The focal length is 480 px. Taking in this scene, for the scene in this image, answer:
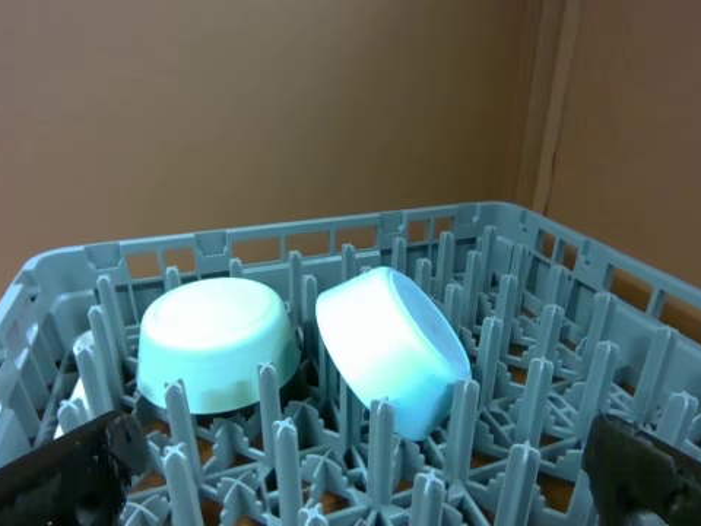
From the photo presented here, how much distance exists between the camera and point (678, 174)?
48.2 cm

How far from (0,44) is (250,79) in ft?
0.792

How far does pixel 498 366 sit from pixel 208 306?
24.9cm

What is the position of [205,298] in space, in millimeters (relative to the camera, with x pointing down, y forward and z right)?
(26, 343, -104)

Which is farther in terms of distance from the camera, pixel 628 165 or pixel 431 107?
pixel 431 107

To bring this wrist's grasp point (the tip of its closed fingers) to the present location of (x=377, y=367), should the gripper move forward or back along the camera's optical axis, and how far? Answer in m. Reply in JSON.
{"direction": "forward", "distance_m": 0.173}

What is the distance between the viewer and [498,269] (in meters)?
0.554

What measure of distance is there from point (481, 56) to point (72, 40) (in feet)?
1.596

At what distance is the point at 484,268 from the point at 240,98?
0.347 meters

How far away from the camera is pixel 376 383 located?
0.267 metres

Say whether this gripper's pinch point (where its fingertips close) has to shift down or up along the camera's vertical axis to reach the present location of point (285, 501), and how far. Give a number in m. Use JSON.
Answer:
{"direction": "down", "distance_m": 0.096}

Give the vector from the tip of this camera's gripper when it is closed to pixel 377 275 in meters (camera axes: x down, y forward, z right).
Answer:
(-0.027, 0.211, 0.016)

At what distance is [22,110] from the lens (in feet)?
1.614

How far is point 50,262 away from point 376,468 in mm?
323

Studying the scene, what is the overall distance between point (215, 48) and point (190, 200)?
0.582 feet

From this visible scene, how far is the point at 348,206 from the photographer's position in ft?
2.147

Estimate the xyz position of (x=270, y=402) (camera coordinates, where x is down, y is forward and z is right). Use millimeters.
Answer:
(84, 286, -48)

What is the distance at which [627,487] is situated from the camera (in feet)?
0.264

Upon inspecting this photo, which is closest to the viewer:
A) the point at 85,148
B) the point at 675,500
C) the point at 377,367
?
the point at 675,500

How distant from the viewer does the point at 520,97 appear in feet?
2.220

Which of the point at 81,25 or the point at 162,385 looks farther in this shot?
the point at 81,25

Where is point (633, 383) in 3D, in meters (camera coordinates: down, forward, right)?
(0.106, 0.409, 0.249)

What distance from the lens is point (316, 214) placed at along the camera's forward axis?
2.111 feet

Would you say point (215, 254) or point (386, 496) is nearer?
point (386, 496)

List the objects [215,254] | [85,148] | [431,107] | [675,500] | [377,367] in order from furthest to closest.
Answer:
1. [431,107]
2. [85,148]
3. [215,254]
4. [377,367]
5. [675,500]

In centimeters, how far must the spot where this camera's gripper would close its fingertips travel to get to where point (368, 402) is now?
17.8

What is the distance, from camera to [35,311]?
1.232 ft
